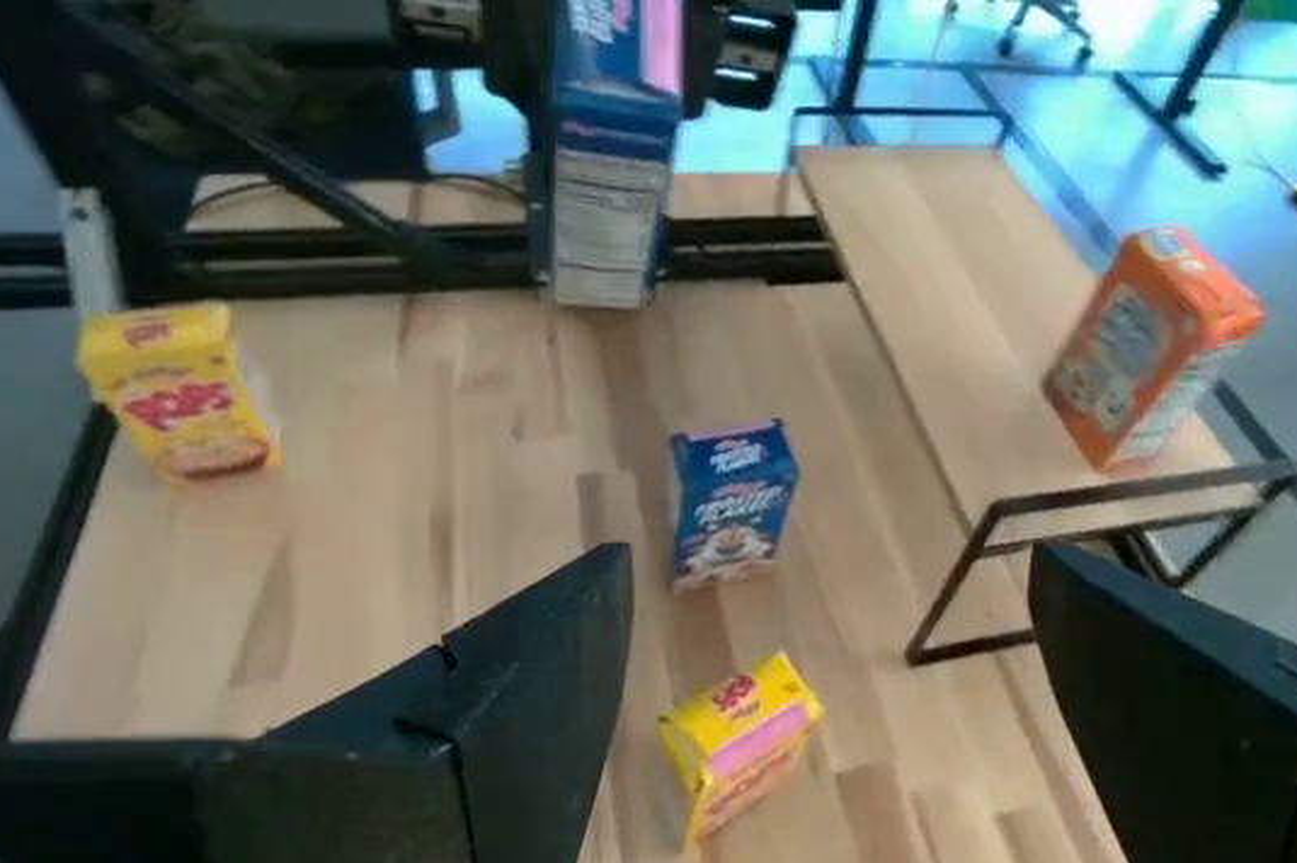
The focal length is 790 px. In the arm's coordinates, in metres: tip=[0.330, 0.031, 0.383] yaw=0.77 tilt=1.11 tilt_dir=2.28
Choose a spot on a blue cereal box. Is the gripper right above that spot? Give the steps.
Blue cereal box: pixel (738, 473)
Going straight down, the gripper lands: below the picture
Gap right in the picture ≈ 0.002 m
Gap up in the picture ≈ 0.239 m
Picture right, in the arm's axes = (cos(yaw), sin(yaw)) = (cos(0.77), sin(0.77)) = (0.718, 0.696)
Picture up, in the arm's axes = (-sin(yaw), cos(yaw)) = (-0.696, 0.718)
Move = gap right × picture right + gap up × picture up = 0.002 × (0.718, 0.696) + 0.239 × (-0.696, 0.718) = (-0.165, 0.173) m
Target = tip + move = (0.330, 0.031) + (-0.165, 0.173) = (0.165, 0.204) m
Length of the move = √((-0.165)² + 0.173²) = 0.239 m
Lined up (within 0.02 m)? 0.239 ≥ 0.02, so no
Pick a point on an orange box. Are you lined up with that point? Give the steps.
Orange box: pixel (1169, 318)
Going straight down, the gripper lands: below the picture
Gap right in the picture ≈ 0.214 m
Gap up in the picture ≈ 0.263 m
Picture right, in the arm's axes = (cos(yaw), sin(yaw)) = (cos(0.77), sin(0.77)) = (0.718, 0.696)
Picture up, in the arm's axes = (-sin(yaw), cos(yaw)) = (-0.696, 0.718)
Move = gap right × picture right + gap up × picture up = 0.214 × (0.718, 0.696) + 0.263 × (-0.696, 0.718) = (-0.029, 0.338) m
Target = tip + move = (0.330, 0.031) + (-0.029, 0.338) = (0.301, 0.369) m
Length of the move = √((-0.029)² + 0.338²) = 0.339 m
Lined up (within 0.02 m)? 0.339 ≥ 0.02, so no
